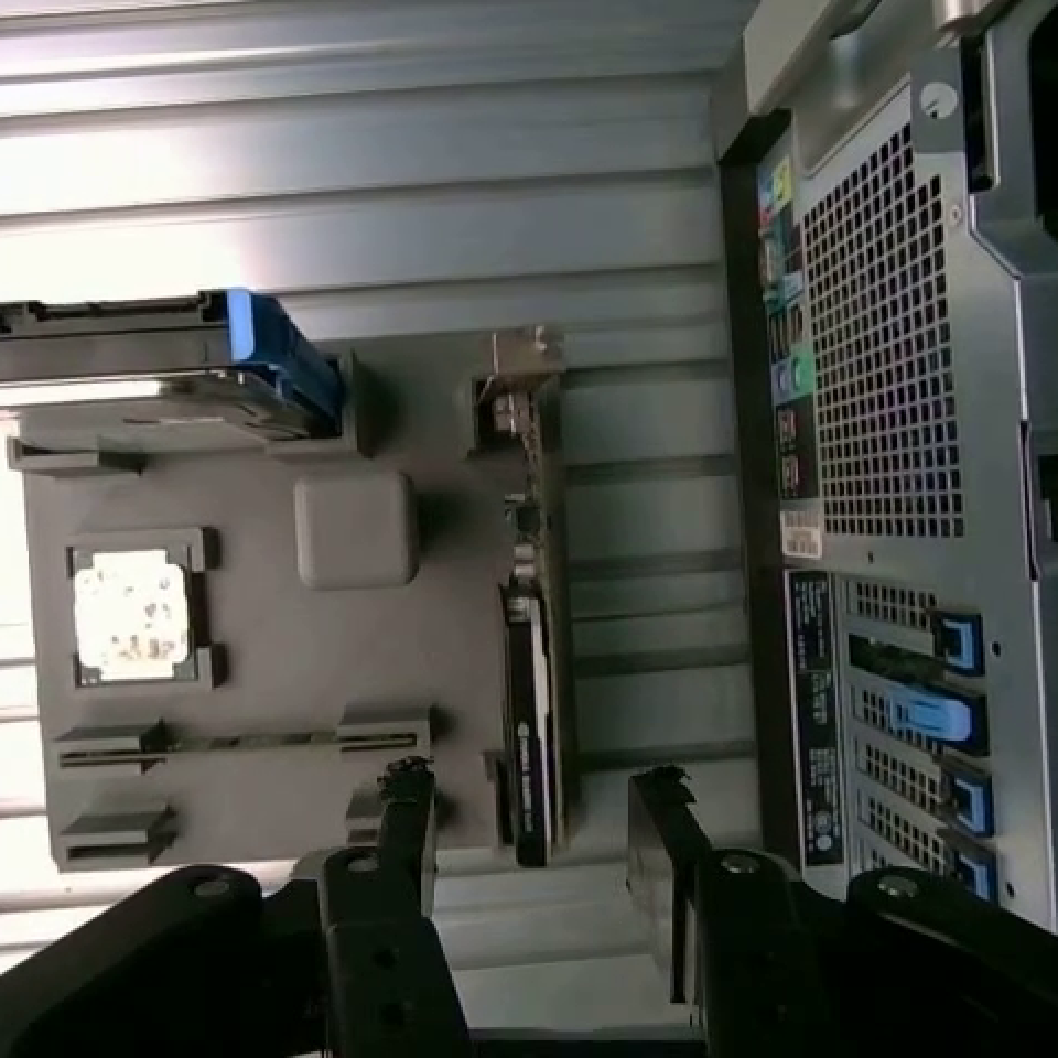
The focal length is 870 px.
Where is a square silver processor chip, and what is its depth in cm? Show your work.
Position in the image: (131, 594)
Endpoints: (129, 552), (134, 680)
Size in the image = √((134 - 129)² + (680 - 552)²) = 128 px
Real size ≈ 5.0 cm
Distance = focal length × real size / size in the image = 870 × 5.0 / 128 = 34.0 cm
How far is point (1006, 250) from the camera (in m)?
0.197
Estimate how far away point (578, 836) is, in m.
0.361
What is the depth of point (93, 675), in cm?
33.6
